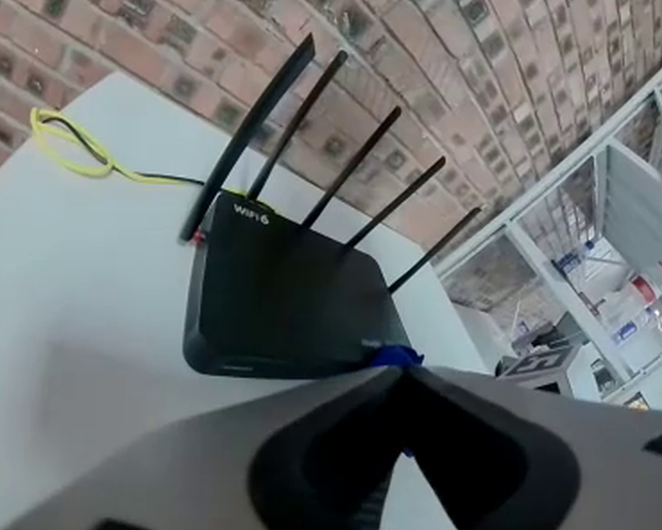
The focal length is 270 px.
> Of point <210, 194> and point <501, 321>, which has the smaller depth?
point <210, 194>
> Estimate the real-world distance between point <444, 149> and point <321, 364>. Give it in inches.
21.0 inches
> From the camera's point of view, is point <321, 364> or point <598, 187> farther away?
point <598, 187>
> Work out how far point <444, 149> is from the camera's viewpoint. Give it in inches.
21.3 inches
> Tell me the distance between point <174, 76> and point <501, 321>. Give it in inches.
72.3 inches
